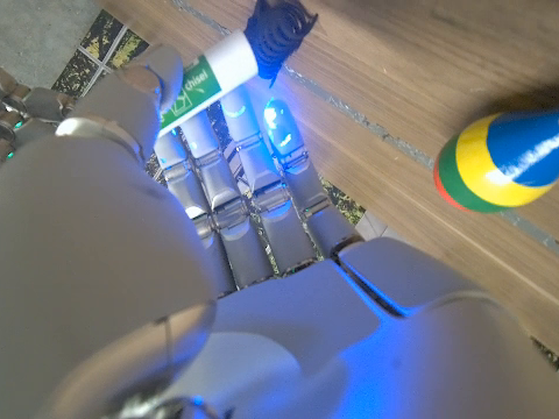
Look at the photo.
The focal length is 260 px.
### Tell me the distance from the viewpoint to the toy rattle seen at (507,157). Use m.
It's roughly 0.159 m from the lens.

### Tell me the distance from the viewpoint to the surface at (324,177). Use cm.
Looks like 55.4 cm.

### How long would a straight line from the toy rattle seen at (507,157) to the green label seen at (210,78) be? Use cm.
The distance is about 16.4 cm.

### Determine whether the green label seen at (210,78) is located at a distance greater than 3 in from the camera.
Yes

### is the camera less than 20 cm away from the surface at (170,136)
Yes

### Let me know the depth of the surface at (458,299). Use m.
Roughly 0.063 m from the viewpoint.

